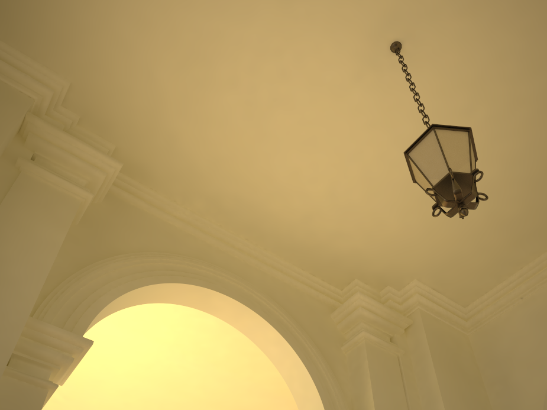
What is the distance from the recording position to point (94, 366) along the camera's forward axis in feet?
27.1

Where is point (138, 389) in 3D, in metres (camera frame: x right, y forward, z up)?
(-2.35, 8.65, -3.18)

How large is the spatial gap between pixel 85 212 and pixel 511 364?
5.38 metres

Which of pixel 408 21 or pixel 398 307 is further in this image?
pixel 398 307

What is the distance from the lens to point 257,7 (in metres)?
4.89

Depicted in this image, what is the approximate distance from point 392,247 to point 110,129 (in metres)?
3.58

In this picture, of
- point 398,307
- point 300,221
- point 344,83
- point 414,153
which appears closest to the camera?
point 414,153

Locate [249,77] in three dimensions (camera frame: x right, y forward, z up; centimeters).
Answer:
(-23, 526, 122)

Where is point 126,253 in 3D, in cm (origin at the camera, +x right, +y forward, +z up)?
(-150, 530, -50)

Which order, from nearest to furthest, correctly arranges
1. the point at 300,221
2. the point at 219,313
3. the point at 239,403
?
the point at 219,313 < the point at 300,221 < the point at 239,403

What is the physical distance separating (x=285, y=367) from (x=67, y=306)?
2552 millimetres

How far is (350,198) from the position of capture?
609 centimetres

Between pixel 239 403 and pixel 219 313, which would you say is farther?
pixel 239 403

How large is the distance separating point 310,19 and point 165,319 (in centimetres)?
465

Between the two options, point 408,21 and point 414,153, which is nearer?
point 414,153

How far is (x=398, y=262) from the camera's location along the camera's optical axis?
263 inches

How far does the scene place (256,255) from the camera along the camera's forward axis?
6485 mm

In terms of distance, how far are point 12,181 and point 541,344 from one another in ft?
19.9

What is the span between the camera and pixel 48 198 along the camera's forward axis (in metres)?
4.72

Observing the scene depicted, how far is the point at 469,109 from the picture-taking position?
543 cm

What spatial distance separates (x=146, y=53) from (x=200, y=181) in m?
1.47

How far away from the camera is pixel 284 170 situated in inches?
231

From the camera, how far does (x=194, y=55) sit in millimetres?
5145
